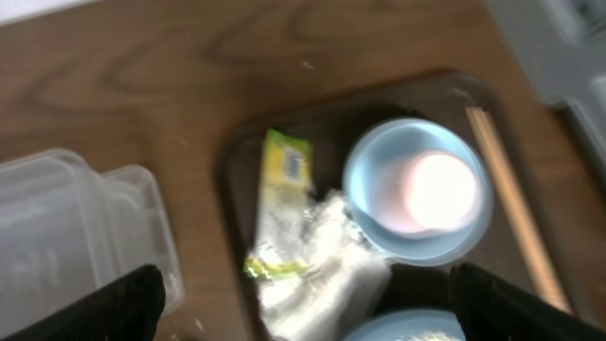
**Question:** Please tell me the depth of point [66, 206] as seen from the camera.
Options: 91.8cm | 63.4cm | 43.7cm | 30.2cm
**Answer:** 30.2cm

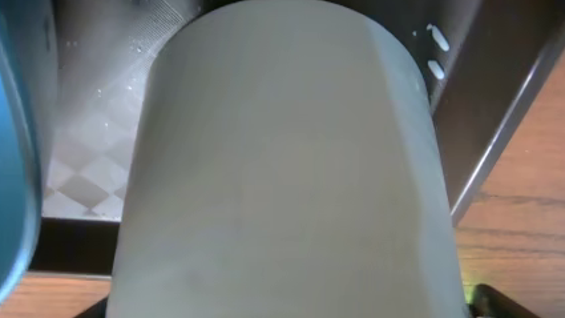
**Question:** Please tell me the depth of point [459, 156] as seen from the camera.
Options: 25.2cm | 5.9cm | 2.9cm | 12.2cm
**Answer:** 12.2cm

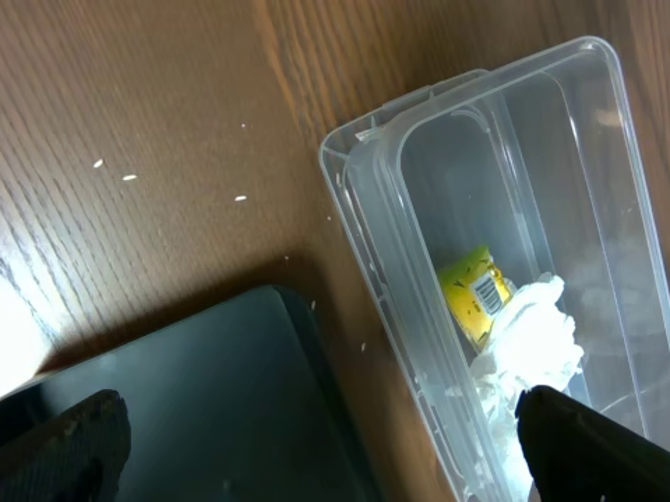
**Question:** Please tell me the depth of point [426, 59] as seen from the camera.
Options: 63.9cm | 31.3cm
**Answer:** 31.3cm

